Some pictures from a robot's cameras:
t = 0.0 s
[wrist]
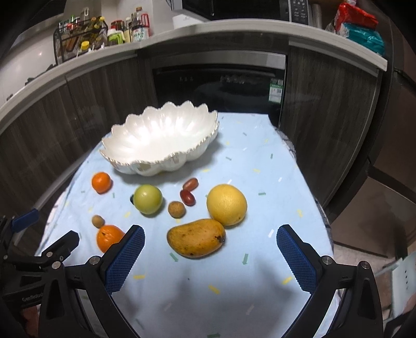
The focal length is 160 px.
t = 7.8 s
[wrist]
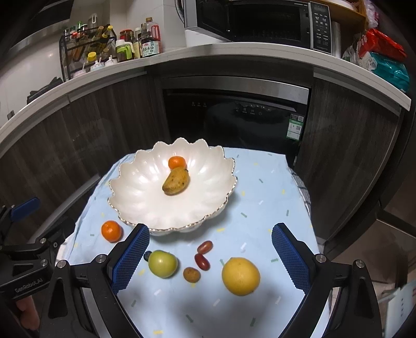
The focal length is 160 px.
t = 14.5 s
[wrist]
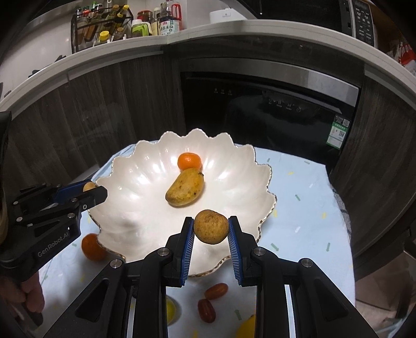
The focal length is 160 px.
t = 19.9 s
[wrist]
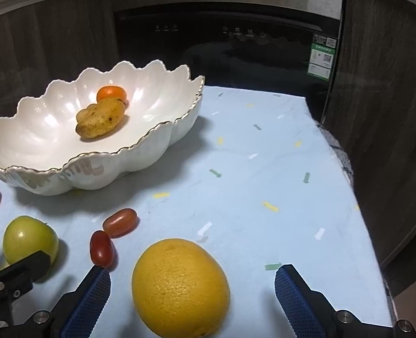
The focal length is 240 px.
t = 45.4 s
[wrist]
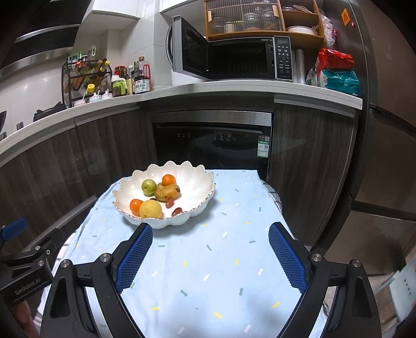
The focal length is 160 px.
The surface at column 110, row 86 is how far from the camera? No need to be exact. 77 centimeters
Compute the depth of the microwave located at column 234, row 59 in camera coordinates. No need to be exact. 69 centimeters
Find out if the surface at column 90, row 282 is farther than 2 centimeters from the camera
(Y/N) Y
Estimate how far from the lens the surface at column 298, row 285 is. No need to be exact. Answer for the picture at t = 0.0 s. 15 centimeters
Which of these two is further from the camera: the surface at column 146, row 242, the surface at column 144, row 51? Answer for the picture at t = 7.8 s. the surface at column 144, row 51
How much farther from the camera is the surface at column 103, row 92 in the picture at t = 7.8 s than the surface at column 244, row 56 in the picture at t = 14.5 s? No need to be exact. 9 centimeters
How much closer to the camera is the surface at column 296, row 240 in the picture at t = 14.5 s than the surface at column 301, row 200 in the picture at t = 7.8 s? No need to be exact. 11 centimeters
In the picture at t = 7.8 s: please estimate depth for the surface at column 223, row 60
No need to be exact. 41 centimeters
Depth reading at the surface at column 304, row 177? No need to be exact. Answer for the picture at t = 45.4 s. 55 centimeters
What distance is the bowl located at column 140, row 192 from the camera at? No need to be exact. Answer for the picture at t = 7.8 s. 37 centimeters
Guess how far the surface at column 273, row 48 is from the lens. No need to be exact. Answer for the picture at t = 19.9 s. 42 centimeters
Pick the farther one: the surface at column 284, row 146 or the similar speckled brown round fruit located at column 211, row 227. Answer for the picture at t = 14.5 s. the surface at column 284, row 146
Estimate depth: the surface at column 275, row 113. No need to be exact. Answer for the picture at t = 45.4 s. 50 centimeters
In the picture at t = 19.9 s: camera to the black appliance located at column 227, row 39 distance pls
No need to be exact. 46 centimeters
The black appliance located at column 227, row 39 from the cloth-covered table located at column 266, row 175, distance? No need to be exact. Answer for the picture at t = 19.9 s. 36 centimeters
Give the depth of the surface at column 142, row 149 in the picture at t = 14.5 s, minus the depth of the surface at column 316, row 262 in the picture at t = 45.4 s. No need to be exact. 24 centimeters
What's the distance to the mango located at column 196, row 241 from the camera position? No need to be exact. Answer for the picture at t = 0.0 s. 18 centimeters
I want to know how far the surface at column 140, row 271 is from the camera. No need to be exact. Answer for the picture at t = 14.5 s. 6 centimeters
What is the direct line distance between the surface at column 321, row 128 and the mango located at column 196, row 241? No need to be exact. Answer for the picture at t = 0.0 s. 53 centimeters
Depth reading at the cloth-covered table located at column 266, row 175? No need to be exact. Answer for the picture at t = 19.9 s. 23 centimeters
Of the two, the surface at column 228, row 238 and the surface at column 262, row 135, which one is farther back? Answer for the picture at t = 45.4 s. the surface at column 262, row 135
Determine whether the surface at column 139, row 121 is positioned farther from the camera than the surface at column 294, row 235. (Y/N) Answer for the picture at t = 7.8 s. Y
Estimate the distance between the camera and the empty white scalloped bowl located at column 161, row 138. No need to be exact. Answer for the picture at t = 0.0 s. 41 centimeters
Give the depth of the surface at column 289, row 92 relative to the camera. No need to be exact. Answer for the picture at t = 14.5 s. 33 centimeters
